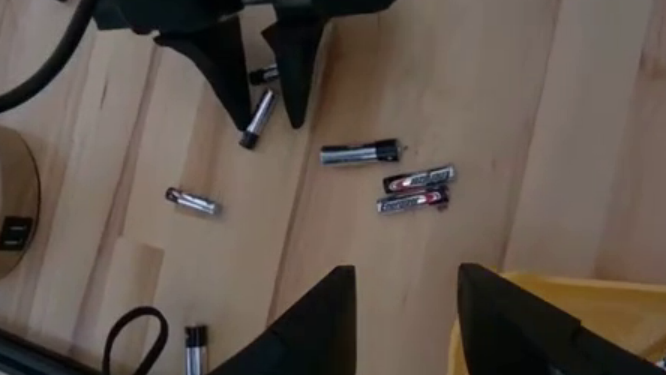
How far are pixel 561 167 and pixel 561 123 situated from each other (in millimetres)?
25

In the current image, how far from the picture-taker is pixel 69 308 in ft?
1.258

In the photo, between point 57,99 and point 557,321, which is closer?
point 557,321

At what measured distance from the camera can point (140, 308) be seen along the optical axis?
340 mm

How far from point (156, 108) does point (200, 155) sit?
5.5cm

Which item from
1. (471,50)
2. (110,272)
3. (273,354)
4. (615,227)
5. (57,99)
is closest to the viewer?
(273,354)

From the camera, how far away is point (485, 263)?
0.905ft

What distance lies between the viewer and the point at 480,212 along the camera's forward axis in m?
0.280

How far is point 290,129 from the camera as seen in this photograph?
33.1 cm

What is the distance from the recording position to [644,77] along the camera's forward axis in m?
0.256

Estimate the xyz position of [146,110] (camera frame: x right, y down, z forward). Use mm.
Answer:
(-141, -58, 377)

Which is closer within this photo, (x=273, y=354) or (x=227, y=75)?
(x=273, y=354)

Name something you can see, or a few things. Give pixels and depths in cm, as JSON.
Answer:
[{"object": "yellow tray", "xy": [653, 321], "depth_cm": 23.9}]

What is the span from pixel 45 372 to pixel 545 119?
0.387 meters

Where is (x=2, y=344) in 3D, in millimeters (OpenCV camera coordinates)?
(-256, 122, 382)

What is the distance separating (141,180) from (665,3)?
357 mm

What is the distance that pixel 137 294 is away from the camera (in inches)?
14.22

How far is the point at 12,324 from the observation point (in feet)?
1.323
